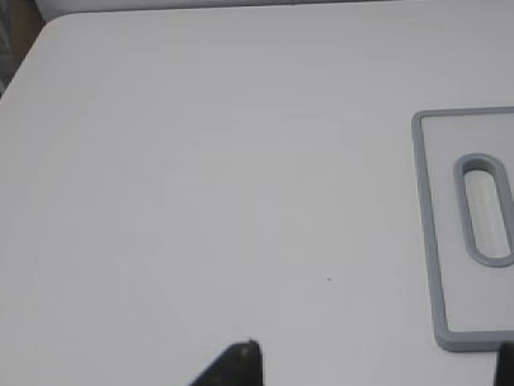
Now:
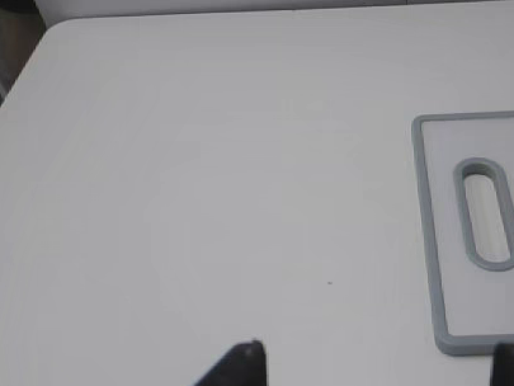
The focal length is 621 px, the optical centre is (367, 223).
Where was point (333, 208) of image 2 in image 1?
[332, 204]
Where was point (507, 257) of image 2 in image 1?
[507, 253]
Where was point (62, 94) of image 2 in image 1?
[61, 90]
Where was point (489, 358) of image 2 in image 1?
[491, 356]
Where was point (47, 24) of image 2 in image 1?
[45, 19]
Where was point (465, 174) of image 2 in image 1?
[465, 170]
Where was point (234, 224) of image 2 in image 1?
[233, 220]
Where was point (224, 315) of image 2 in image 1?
[223, 311]
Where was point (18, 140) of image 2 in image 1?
[16, 135]
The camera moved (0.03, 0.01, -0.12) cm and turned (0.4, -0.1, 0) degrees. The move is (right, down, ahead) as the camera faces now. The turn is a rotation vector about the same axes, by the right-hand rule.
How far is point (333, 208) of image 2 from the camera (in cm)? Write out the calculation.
In image 1: (332, 204)
Lens distortion: small
With the camera's turn undone = (332, 204) rotated by (-0.4, 0.1, 0) degrees = (333, 208)
Shift in x = 333 - 333 = 0 px, too small to triangulate
Depth ≈ 47.6 cm
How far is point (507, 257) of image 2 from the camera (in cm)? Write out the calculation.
In image 1: (507, 253)
Lens distortion: small
With the camera's turn undone = (507, 253) rotated by (-0.4, 0.1, 0) degrees = (508, 257)
Shift in x = 508 - 507 = 1 px, too small to triangulate
Depth ≈ 43.6 cm
